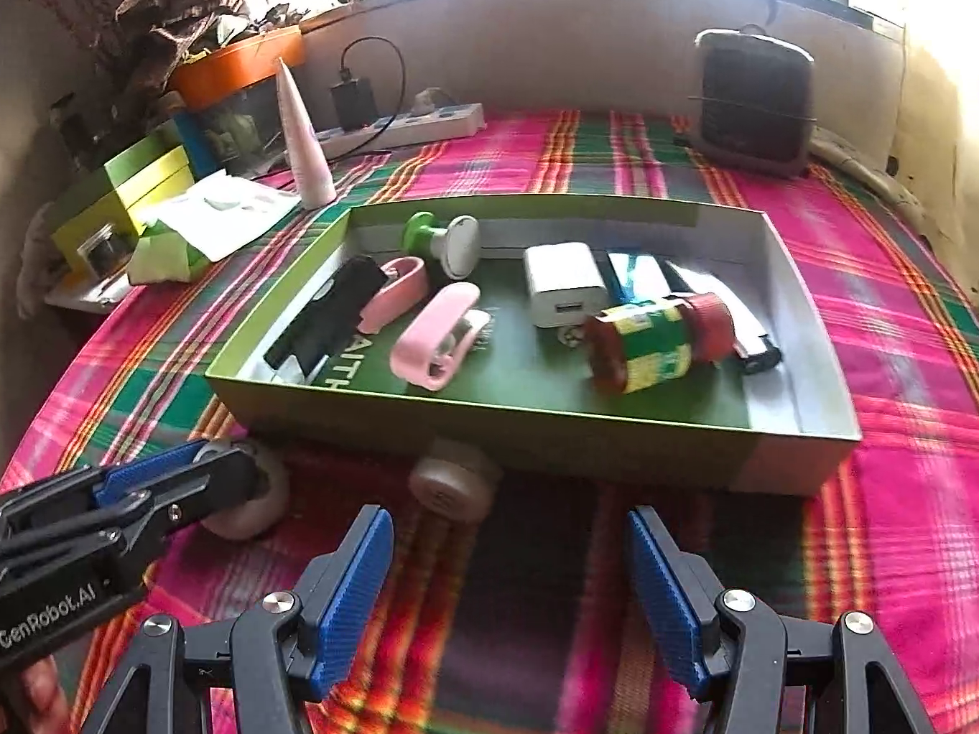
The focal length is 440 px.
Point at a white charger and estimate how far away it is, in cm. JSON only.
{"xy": [564, 283], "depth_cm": 18.2}
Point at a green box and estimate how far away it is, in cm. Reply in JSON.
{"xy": [658, 444], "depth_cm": 12.1}
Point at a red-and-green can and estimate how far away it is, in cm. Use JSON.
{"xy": [654, 347], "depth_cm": 14.6}
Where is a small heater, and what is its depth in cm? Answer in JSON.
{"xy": [755, 103], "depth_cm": 26.8}
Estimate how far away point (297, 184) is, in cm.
32.6
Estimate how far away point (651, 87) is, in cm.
43.5
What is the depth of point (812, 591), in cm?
10.8
